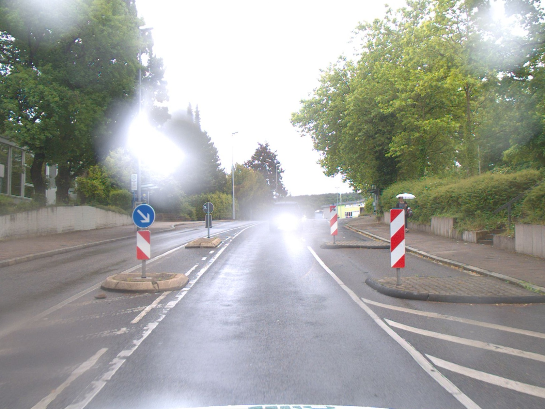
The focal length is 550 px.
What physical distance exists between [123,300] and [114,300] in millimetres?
301

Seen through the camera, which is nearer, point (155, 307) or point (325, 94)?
point (155, 307)

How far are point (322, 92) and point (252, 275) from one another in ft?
97.4

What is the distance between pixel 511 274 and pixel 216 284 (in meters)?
5.83

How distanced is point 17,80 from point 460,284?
19192 mm

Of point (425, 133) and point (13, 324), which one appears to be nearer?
point (13, 324)

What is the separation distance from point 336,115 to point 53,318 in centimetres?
3319

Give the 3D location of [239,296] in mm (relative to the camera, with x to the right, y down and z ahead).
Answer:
(-560, 1466, 9225)

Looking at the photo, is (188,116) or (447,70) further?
(188,116)

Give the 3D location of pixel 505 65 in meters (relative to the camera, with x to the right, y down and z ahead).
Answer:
(6.73, -3.83, 15.98)

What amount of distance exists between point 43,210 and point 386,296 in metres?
19.4

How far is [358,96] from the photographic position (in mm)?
34594

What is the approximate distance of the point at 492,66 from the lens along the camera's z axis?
16.3 meters

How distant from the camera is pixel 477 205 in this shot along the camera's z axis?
63.8 ft

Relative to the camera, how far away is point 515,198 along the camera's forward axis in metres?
16.9

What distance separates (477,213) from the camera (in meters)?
19.4

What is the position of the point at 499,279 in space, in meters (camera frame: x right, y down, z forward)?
(4.15, 1.31, 10.16)

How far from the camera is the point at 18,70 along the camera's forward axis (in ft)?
76.0

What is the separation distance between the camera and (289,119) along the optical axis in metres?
45.0

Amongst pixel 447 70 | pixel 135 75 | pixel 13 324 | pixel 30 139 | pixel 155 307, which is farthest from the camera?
pixel 135 75

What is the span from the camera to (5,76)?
75.0 ft

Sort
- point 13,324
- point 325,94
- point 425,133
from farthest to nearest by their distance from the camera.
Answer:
point 325,94 → point 425,133 → point 13,324

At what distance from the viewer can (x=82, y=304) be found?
26.9ft
